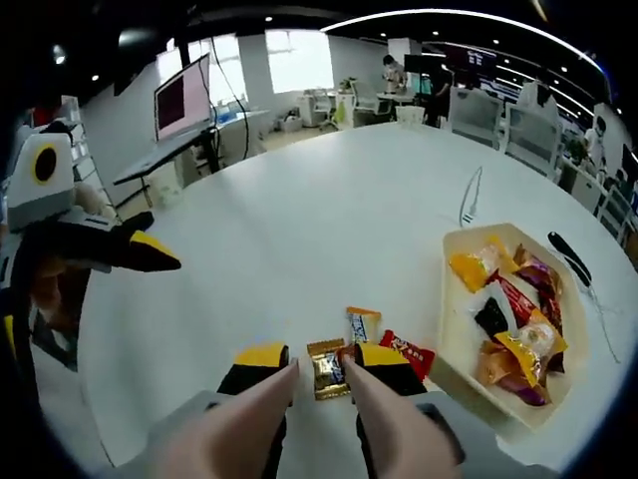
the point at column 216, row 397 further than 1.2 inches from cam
yes
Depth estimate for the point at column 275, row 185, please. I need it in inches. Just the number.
13.7
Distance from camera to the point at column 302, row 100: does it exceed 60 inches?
yes
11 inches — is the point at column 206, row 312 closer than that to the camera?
yes
